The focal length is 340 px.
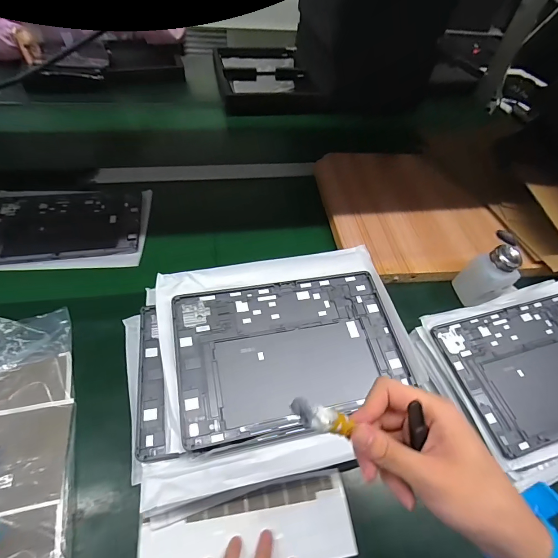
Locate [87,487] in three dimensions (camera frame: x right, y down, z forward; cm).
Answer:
(-21.1, 22.9, 37.1)

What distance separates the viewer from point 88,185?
685mm

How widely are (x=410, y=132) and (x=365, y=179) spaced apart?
0.423 m

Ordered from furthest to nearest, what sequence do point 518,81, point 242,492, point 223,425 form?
point 518,81
point 242,492
point 223,425

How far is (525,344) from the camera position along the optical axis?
46.5cm

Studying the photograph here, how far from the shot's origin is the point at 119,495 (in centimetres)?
36.3

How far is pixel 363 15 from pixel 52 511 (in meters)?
1.099

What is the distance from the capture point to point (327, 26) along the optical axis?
890 mm

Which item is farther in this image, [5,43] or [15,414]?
[5,43]

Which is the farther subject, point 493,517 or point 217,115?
point 217,115

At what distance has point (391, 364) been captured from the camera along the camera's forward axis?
15.56 inches

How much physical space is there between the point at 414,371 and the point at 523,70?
121.3 centimetres

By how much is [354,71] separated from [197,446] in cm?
98.7

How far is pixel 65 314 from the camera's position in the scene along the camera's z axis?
0.472m

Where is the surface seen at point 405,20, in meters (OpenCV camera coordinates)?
(0.312, -0.639, 0.834)

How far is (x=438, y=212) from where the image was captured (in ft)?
2.172

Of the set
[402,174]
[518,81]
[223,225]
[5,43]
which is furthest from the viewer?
[518,81]

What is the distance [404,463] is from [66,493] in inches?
13.97

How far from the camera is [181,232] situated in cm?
61.8

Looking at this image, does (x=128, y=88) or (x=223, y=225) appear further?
(x=128, y=88)

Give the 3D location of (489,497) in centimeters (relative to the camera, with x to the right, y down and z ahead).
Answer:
(12.9, 13.4, 20.7)

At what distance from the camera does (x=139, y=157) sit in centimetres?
115.1

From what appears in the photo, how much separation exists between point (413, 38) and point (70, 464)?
111.4 cm
